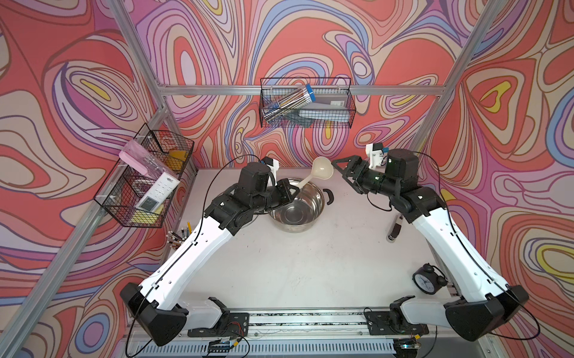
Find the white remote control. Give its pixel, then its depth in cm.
(162, 187), 69.3 cm
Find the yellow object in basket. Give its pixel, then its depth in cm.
(175, 158), 79.2 cm
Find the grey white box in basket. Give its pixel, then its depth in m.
(332, 106), 0.900 m
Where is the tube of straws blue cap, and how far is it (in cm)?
(304, 96), 78.9 cm
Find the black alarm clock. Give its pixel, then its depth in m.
(420, 277), 0.813 m
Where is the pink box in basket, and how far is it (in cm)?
(133, 152), 75.2 cm
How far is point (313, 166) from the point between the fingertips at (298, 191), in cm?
18.0
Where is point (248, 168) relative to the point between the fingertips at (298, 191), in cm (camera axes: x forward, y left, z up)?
-19.0, 12.2, 5.4
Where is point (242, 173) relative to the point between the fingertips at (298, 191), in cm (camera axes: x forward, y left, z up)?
-19.2, 13.5, 4.3
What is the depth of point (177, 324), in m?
0.462
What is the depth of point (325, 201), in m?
0.944
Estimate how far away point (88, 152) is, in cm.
61.0
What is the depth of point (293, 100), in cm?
80.6
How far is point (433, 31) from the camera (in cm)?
77.8
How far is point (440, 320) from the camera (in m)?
0.513
